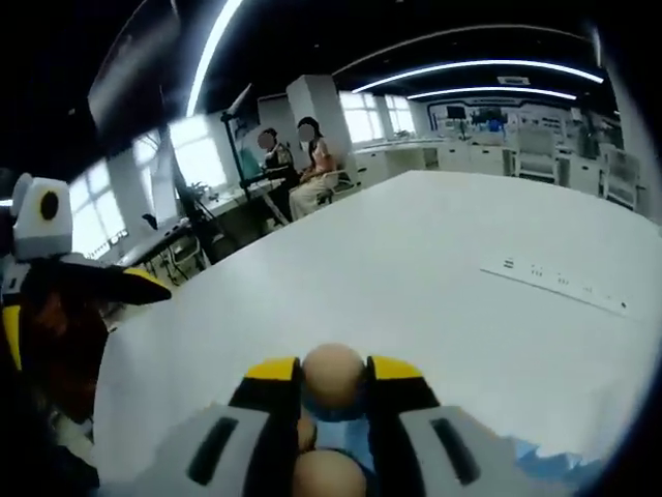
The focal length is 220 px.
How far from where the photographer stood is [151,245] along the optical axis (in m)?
0.38

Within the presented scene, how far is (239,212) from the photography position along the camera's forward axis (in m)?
1.80

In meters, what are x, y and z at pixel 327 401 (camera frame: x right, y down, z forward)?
(-0.003, 0.070, 0.088)

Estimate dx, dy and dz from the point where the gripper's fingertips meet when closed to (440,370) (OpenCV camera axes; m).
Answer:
(0.070, 0.032, 0.008)

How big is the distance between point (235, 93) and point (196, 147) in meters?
1.30

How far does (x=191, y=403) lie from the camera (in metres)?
0.14

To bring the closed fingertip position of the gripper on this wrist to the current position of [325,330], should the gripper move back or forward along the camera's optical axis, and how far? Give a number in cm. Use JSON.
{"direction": "forward", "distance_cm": 7.9}

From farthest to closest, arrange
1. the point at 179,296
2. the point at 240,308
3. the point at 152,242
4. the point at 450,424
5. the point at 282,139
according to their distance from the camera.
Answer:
the point at 282,139 > the point at 152,242 > the point at 179,296 > the point at 240,308 > the point at 450,424

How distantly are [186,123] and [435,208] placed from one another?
4568mm

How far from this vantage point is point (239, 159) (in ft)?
4.64

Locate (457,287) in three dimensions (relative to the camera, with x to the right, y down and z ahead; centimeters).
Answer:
(13.5, 3.4, 20.8)

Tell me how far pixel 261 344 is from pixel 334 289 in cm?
10.9

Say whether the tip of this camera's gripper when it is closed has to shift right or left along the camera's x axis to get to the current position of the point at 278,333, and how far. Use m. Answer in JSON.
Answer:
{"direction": "left", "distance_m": 0.070}

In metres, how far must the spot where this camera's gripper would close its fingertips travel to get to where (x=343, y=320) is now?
0.09

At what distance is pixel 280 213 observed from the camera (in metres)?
2.05

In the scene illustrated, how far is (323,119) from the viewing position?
3.41 meters

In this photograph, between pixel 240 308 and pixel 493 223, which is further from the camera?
pixel 493 223

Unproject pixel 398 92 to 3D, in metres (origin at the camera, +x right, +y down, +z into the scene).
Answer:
(1.890, -4.790, 4.826)

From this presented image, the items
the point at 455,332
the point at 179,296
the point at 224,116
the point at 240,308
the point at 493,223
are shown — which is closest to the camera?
the point at 455,332

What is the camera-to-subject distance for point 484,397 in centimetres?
10.1

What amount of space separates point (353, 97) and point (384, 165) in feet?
10.82

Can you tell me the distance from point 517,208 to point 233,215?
1.99m

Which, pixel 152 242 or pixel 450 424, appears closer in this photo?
pixel 450 424

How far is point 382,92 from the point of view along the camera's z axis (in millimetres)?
4775

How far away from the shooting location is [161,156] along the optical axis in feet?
1.30

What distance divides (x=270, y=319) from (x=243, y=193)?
1794 millimetres
